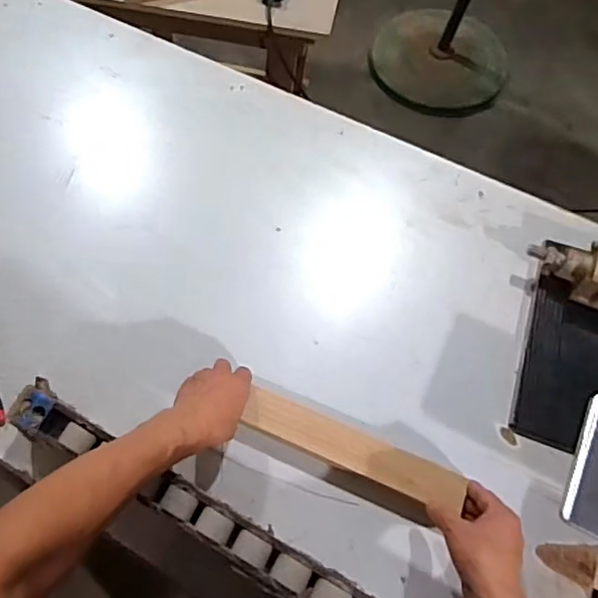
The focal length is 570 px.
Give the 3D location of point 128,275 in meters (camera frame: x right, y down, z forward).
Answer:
(-0.243, -0.033, 0.778)

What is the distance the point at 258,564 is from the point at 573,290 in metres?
0.540

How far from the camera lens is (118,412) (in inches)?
29.69

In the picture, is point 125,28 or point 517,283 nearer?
point 517,283

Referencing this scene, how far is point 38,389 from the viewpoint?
612 mm

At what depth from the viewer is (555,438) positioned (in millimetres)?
760

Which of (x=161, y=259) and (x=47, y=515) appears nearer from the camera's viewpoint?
(x=47, y=515)

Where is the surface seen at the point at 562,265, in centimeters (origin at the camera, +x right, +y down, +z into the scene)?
(32.7, -4.4, 80.4)

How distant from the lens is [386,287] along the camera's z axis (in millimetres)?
804

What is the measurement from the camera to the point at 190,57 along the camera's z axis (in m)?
0.956

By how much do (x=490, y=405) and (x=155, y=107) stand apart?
666 millimetres

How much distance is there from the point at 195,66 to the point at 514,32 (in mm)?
1800

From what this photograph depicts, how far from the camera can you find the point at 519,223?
0.877 m

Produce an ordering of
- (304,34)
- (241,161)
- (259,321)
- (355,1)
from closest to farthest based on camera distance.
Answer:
1. (259,321)
2. (241,161)
3. (304,34)
4. (355,1)

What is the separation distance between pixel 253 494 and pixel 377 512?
0.145 m

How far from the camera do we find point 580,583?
70.5cm

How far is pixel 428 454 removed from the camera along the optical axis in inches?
29.23

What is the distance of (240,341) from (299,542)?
0.257 meters

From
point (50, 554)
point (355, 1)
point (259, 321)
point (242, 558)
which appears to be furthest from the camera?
point (355, 1)

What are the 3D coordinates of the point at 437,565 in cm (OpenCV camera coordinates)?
(14.8, 29.8, 68.9)

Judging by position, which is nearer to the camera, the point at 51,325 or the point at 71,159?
the point at 51,325

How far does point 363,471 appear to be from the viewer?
69.1cm

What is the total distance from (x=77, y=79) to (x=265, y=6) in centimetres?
48.6
